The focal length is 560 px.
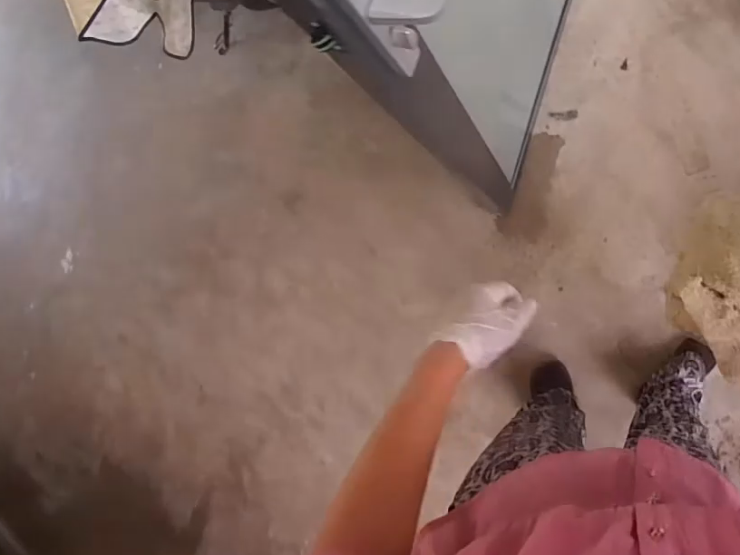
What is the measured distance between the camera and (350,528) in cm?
37.7

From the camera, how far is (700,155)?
1.152 meters

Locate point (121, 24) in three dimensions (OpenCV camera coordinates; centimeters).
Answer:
(-58.3, -51.1, 105.0)

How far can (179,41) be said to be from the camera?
4.491 ft

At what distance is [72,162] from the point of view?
1.795 m

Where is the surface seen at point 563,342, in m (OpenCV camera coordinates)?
(0.447, 0.157, 1.247)

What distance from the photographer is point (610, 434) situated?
46.55 inches

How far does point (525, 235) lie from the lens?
4.229 feet

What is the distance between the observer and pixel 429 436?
436 mm

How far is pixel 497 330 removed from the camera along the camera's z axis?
482mm

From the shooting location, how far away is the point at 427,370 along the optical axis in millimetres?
461
